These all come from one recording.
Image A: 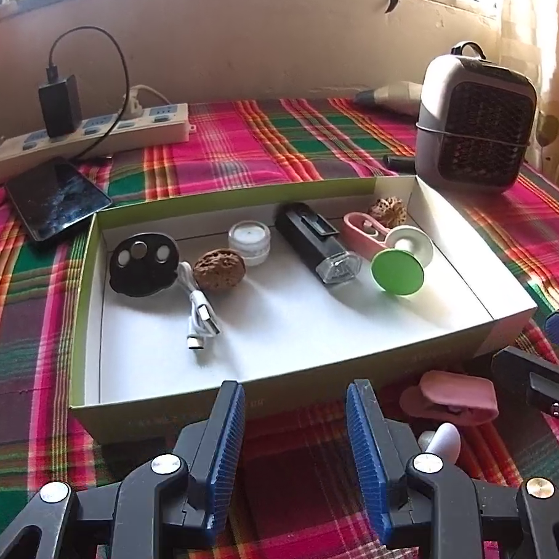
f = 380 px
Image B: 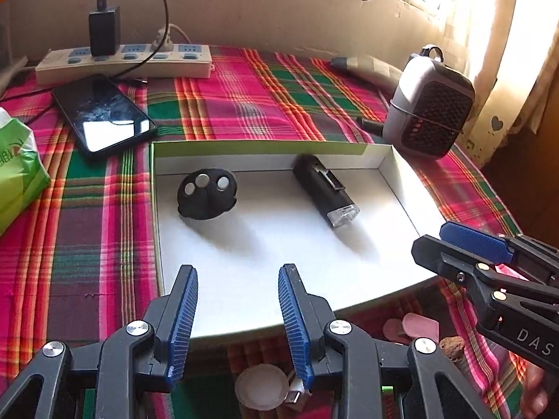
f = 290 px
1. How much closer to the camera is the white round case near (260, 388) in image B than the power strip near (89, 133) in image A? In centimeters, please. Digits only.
22.2
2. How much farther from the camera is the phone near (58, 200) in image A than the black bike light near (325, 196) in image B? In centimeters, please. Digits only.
5.0
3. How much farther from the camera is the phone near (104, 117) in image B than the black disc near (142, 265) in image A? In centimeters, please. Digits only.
5.0
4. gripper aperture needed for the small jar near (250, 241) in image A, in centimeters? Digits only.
2.7
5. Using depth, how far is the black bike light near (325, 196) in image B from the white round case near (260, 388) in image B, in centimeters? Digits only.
15.6
